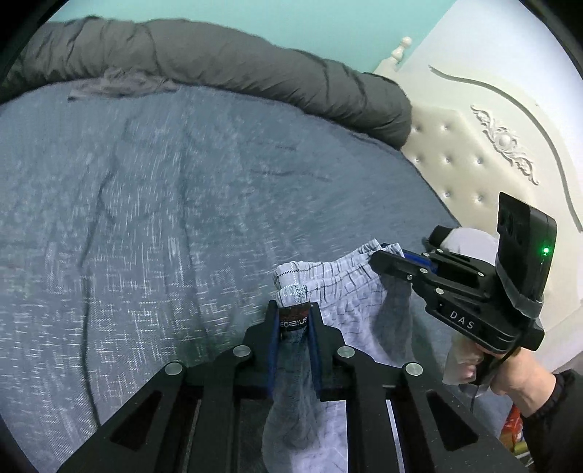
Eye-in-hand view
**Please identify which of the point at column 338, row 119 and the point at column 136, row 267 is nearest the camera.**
point at column 136, row 267

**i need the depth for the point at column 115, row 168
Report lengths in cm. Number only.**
20.2

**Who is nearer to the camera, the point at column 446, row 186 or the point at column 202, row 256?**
point at column 202, row 256

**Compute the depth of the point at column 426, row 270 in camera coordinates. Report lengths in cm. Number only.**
15.9

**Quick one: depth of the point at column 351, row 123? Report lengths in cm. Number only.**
67.0

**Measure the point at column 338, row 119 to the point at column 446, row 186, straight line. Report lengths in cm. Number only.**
46.4

